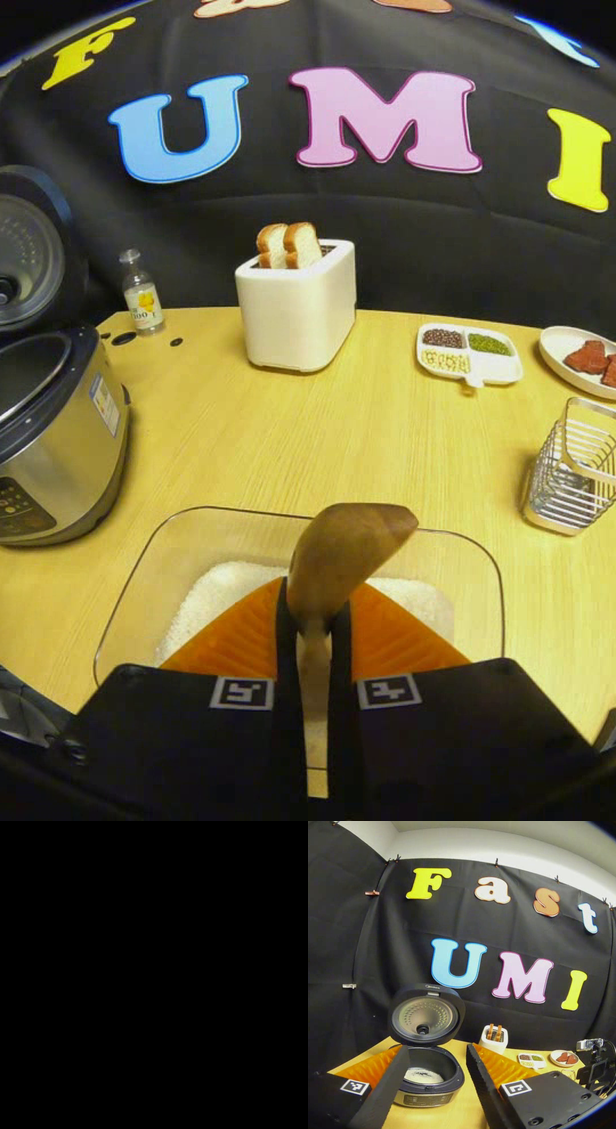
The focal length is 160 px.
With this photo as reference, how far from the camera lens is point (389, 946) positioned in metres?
0.961

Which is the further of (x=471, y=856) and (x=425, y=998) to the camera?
(x=471, y=856)

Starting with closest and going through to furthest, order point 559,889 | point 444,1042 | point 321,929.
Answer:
point 444,1042 < point 321,929 < point 559,889

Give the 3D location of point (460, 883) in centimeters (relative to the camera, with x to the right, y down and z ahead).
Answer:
(1.6, -71.1, 94.2)

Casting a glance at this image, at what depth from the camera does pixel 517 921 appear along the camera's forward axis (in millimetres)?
927

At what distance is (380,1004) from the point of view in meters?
0.962

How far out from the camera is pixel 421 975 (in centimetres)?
99.6

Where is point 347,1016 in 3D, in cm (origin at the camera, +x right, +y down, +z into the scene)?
(-77.5, 33.3, 87.2)

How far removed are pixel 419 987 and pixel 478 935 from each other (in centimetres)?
65.3

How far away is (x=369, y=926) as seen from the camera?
945 millimetres

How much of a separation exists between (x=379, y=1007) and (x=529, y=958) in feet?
3.407

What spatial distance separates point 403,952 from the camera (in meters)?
0.973

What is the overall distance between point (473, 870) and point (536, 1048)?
58.34 inches

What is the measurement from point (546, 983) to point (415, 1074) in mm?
906

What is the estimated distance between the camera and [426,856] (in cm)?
96.0

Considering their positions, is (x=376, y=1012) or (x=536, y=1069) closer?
(x=536, y=1069)

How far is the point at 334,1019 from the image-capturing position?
737 mm

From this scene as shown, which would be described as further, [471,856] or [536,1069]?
[471,856]

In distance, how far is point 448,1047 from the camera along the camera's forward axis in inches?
31.65

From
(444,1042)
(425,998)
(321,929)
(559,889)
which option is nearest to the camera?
(425,998)

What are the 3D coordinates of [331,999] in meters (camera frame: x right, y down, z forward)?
(-0.771, 0.175, 0.721)

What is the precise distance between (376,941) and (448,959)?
524mm

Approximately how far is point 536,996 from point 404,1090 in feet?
2.978
